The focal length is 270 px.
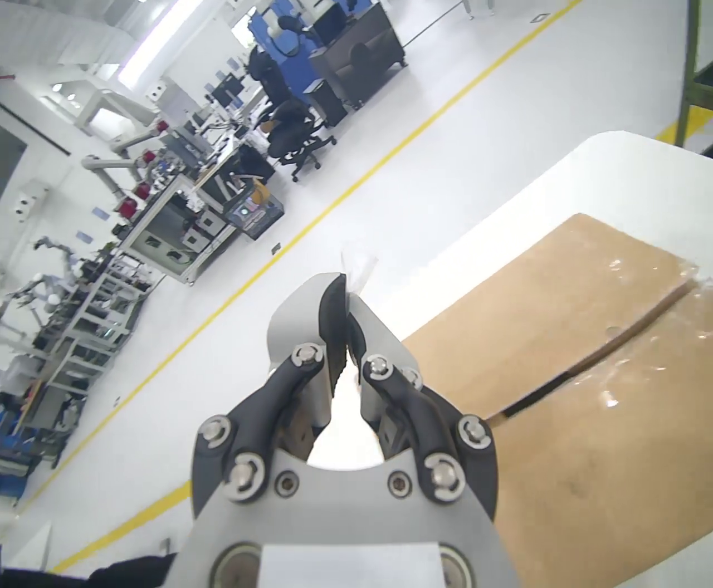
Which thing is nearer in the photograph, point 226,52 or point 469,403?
point 469,403

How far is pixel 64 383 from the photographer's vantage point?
12.161 feet

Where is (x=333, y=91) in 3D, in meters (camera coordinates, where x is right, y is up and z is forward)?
(-0.166, 2.381, 2.999)

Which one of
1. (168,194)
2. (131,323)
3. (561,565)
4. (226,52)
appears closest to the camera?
(561,565)

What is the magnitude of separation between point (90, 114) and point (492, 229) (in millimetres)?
7030

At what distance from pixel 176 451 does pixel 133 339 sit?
106.75 inches

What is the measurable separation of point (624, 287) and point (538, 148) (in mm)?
1524

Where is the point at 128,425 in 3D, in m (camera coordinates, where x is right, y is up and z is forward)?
(-2.137, -1.254, 2.474)

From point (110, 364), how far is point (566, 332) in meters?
5.358

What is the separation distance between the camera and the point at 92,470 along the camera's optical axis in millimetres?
2524

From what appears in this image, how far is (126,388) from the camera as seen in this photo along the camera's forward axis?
2.979m

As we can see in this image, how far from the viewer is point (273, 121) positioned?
2857 millimetres

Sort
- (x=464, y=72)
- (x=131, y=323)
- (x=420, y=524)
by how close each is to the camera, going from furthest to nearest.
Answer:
(x=131, y=323), (x=464, y=72), (x=420, y=524)

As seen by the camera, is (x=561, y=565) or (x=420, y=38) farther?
(x=420, y=38)

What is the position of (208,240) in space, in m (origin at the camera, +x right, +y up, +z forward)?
(-1.648, 0.667, 3.107)

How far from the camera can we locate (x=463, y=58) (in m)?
2.231

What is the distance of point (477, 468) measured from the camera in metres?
0.066

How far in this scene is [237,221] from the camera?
270.9 centimetres

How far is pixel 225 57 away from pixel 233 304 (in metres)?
5.253

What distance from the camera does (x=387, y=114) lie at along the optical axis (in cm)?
250.4

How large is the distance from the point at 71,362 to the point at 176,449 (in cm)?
333.2

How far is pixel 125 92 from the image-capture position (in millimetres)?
4921

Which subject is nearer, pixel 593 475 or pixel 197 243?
pixel 593 475
